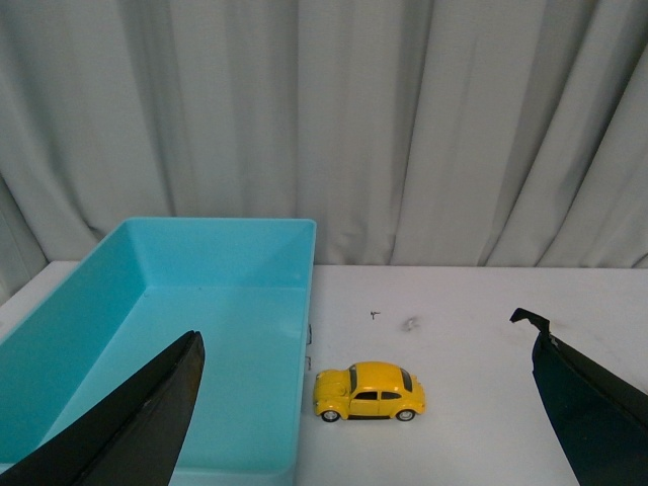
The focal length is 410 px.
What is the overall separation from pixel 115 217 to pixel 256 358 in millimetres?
289

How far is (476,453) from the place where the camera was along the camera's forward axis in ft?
1.157

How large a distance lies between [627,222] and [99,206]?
71.9cm

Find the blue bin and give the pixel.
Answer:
(183,324)

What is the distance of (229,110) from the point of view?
0.464 metres

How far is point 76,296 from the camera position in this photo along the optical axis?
0.407 metres

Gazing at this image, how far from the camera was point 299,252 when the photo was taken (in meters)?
0.518

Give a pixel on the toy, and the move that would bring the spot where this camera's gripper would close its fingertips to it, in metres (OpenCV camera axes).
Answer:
[367,391], offset (0.030, 0.107, 0.261)

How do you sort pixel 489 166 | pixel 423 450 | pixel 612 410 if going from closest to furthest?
pixel 612 410, pixel 423 450, pixel 489 166

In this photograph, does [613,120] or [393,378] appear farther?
[613,120]

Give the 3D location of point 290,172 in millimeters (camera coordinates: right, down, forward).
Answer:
(-43, -97, 516)

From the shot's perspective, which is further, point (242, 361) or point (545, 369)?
point (242, 361)

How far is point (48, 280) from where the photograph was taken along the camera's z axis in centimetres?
56.1

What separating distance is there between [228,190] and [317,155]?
0.127 meters

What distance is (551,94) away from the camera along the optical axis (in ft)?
1.520

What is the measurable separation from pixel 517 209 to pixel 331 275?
0.877ft

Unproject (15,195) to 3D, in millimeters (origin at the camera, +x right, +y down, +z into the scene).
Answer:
(-409, -70, 532)

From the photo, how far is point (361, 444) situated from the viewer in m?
0.356

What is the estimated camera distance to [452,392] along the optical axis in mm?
407
